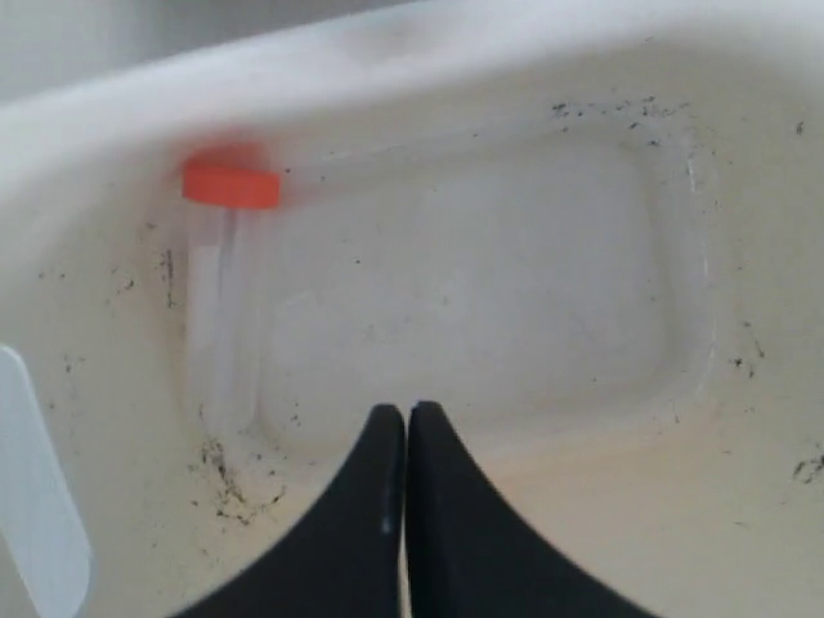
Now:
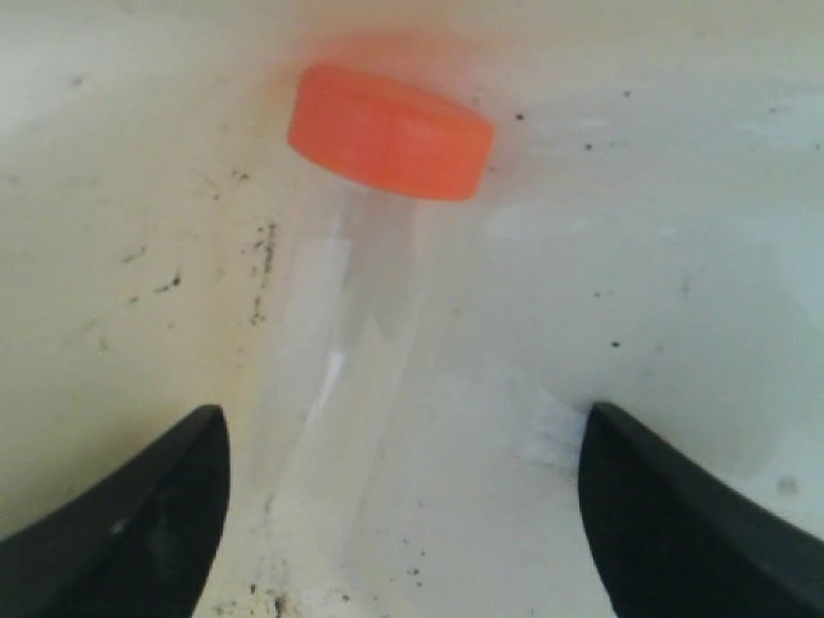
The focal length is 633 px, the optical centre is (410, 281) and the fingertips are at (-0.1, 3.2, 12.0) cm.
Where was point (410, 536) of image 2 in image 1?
[287, 396]
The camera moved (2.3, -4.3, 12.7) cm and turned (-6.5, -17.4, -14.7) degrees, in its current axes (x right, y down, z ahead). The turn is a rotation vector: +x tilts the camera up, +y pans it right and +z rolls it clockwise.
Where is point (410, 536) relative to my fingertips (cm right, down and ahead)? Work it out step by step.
Same point in image 1: (287, 396)
Lens distortion: small
Without the rotation = (287, 396) rotated by (6.5, 17.4, 14.7) degrees = (464, 312)
Disparity in y = 312 − 536 = -224 px
Pixels from centre = 312 − 281 = 31 px
Depth = (focal length × move down − pixels from centre × move ahead) ÷ disparity = (633 × (-4.3) − 31 × 12.7) ÷ (-224) = (-2721.9 − 393.7) ÷ (-224) = -3115.6 ÷ (-224) = 13.9 cm
Right of the camera = (x − centre x) × depth ÷ focal length = (410 − 410) × 13.9 ÷ 633 = 0.0 cm
Down from the camera = (y − centre y) × depth ÷ focal length = (536 − 281) × 13.9 ÷ 633 = 5.6 cm
Offset = (right, down, depth) − fingertips = (0.0, 5.6, 13.9) − (-0.1, 3.2, 12.0) = (0.1, 2.4, 1.9) cm
Would closing now pinch that exact spot? no
